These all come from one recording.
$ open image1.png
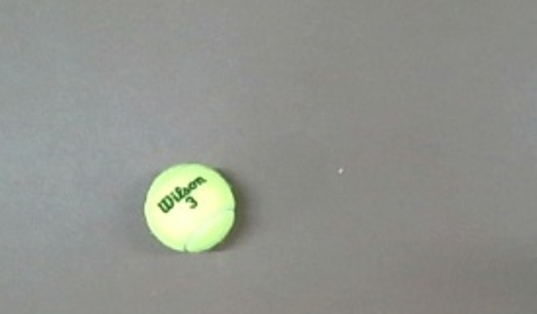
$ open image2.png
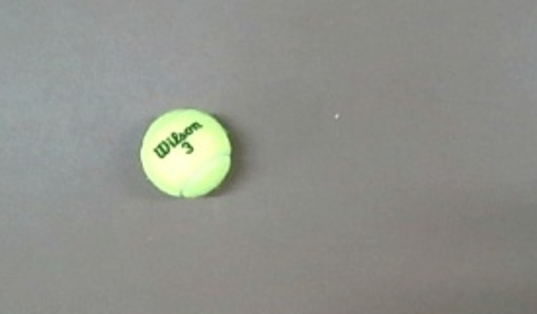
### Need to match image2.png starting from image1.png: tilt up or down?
Down

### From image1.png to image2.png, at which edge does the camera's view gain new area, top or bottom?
Bottom

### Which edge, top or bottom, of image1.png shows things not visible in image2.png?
Top

